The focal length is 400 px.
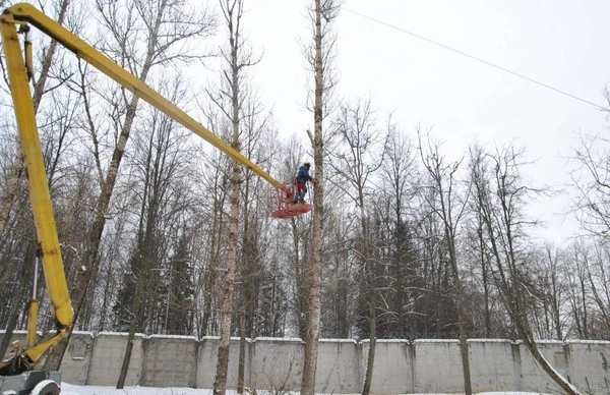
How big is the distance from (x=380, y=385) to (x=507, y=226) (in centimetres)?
1058

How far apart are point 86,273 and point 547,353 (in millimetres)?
21726

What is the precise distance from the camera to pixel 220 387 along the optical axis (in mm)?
9664

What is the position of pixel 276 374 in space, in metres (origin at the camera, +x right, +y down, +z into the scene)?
(-1.40, 8.52, 19.11)

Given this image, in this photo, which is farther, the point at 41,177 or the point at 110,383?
the point at 110,383

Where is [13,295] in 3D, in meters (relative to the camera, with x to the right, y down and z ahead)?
(-18.97, 6.39, 25.78)

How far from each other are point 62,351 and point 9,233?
15.0 m

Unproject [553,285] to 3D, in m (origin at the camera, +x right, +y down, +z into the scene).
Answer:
(25.43, 9.00, 40.50)

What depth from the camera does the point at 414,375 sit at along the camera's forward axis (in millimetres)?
19516

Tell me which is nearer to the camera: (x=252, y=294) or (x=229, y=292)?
(x=229, y=292)

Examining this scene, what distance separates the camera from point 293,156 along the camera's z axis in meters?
29.3

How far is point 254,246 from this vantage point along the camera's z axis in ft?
73.4

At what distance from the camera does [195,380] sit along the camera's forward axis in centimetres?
1861

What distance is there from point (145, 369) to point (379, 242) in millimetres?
16371

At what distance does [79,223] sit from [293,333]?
18.9 meters

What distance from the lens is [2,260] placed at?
2102cm

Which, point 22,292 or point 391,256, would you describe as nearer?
point 22,292

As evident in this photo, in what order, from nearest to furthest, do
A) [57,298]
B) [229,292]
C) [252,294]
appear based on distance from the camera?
[57,298], [229,292], [252,294]

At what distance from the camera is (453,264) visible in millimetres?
19766

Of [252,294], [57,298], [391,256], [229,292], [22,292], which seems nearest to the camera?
[57,298]

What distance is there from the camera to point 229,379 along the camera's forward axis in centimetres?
1884

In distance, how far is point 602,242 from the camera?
1608 centimetres

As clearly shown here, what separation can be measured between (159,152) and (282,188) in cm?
1318
